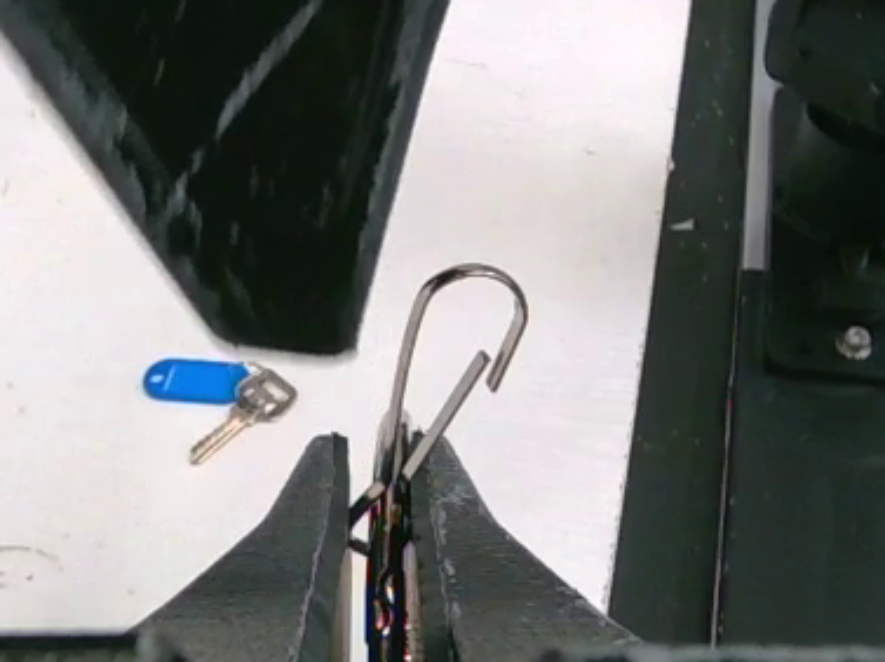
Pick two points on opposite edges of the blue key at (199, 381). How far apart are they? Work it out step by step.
Real size ≈ 4.3 cm
Edge pixels: (144, 381), (240, 381)
Size in the image = 240 − 144 = 96 px
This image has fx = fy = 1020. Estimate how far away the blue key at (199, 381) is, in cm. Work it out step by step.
Depth = focal length × real size ÷ size in the image = 1020 × 4.3 ÷ 96 = 45.7 cm
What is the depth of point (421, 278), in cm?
47.6
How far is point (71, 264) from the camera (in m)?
0.504
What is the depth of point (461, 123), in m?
0.550
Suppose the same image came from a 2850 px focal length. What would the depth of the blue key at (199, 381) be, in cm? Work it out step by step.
Depth = focal length × real size ÷ size in the image = 2850 × 4.3 ÷ 96 = 127.7 cm
